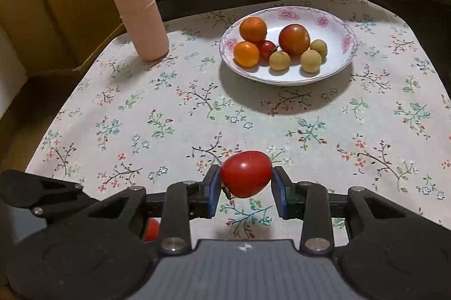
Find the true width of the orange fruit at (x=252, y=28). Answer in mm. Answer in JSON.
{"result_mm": 35}
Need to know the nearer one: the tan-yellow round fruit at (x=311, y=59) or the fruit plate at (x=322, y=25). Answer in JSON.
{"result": "tan-yellow round fruit"}
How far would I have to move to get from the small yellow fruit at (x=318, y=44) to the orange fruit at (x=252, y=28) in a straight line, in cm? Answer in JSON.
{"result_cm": 8.7}
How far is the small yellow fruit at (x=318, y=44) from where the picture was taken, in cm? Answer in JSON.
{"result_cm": 29.9}
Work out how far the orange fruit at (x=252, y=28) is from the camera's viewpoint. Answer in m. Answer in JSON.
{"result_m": 0.301}
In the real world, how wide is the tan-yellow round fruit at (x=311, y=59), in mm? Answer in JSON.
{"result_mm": 26}
